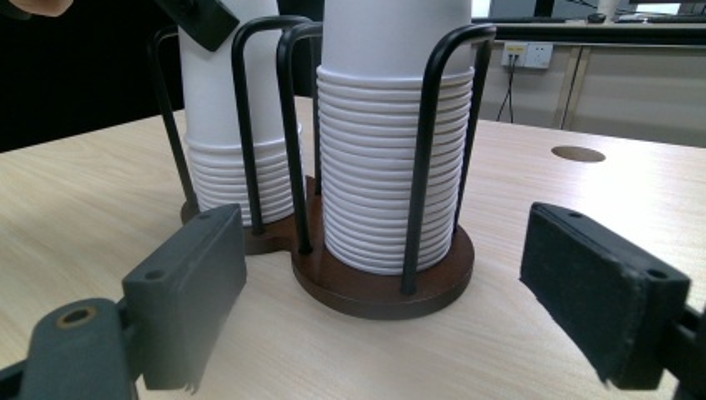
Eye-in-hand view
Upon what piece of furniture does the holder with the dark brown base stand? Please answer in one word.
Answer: Table
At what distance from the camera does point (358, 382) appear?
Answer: approx. 147 millimetres
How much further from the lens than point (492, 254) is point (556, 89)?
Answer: approx. 1168 millimetres
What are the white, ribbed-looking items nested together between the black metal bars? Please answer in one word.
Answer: Cups
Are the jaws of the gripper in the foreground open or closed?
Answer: The jaws of the gripper are open.
